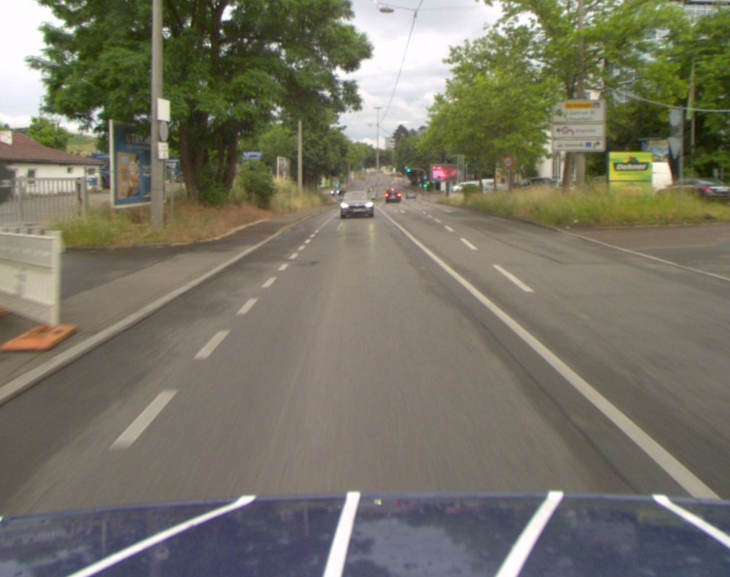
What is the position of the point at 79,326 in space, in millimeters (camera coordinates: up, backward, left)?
(-441, -7448, 3515)

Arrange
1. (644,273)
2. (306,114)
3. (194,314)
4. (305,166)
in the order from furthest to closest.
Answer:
1. (305,166)
2. (306,114)
3. (644,273)
4. (194,314)

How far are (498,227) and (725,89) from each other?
2822 cm

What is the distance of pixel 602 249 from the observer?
49.4 ft

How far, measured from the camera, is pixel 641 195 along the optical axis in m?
20.7

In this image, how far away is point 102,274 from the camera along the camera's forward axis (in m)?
12.5

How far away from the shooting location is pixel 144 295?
9575 millimetres

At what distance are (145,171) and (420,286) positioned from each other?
1424 cm

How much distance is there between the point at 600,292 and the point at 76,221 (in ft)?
46.1

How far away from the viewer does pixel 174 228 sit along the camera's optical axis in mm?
17171

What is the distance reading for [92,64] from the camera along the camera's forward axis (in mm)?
19373

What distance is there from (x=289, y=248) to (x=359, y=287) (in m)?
7.13

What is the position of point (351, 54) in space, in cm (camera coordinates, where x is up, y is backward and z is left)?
(848, -2060, 49)

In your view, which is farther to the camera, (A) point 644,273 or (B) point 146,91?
(B) point 146,91

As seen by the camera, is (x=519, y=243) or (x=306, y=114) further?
(x=306, y=114)

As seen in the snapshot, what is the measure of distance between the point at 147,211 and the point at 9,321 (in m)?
11.2

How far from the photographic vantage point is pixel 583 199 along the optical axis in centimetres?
2144

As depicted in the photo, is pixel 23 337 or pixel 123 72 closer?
pixel 23 337

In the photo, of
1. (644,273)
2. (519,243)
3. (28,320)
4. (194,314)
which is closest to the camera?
(28,320)

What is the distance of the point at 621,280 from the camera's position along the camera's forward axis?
34.3ft

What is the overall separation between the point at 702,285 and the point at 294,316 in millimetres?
6674

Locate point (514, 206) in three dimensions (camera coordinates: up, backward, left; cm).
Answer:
(415, -2933, -735)

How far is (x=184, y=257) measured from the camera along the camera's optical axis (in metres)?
14.7
